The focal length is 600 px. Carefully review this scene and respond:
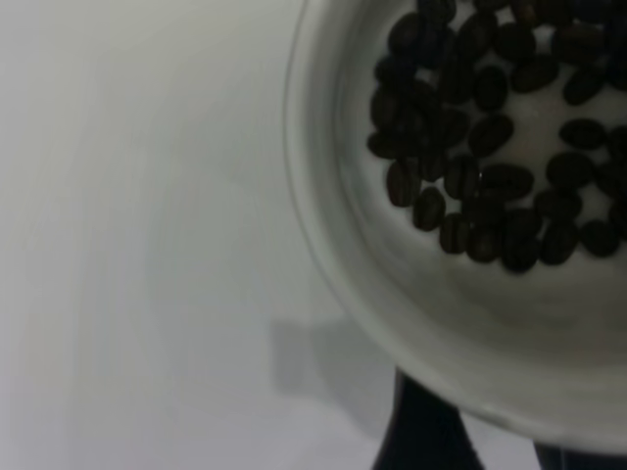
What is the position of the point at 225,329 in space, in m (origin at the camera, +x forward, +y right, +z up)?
(0.202, -0.032, -0.029)

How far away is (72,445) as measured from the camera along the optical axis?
22.5 centimetres

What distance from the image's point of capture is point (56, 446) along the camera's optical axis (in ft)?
0.75

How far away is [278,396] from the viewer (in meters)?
0.20

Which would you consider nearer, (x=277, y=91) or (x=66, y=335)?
(x=277, y=91)

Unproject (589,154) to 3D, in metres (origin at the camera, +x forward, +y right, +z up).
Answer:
(0.164, 0.073, 0.024)

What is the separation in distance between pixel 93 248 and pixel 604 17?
0.556 feet

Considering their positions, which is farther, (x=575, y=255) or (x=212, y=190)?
(x=212, y=190)

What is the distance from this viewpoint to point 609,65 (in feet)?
0.51

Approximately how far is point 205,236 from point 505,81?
10.2 centimetres

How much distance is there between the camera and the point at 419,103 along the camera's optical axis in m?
0.17

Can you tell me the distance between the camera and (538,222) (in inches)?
6.62

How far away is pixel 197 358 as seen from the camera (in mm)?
206

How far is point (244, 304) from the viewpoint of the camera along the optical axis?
198 mm

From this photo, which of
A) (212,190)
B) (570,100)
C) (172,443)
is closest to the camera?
(570,100)

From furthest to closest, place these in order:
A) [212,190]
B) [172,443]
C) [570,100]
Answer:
1. [172,443]
2. [212,190]
3. [570,100]

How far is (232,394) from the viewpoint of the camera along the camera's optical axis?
0.21 meters

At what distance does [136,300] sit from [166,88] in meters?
0.07

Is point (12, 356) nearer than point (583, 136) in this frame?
No

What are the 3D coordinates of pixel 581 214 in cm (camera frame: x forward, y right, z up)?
(16.7, 7.2, 0.8)

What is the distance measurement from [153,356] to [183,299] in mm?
25

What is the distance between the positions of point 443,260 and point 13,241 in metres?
0.15
